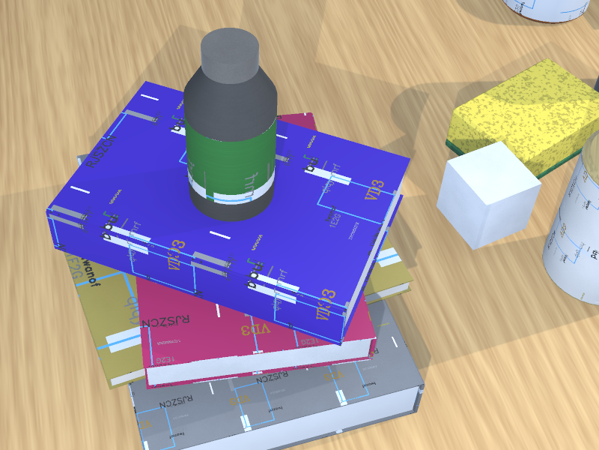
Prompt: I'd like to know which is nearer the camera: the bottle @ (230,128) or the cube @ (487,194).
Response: the bottle

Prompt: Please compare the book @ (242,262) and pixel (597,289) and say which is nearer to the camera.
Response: the book @ (242,262)

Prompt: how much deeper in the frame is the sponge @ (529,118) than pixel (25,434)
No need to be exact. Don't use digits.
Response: fifteen centimetres

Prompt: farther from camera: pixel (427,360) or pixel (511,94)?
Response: pixel (511,94)

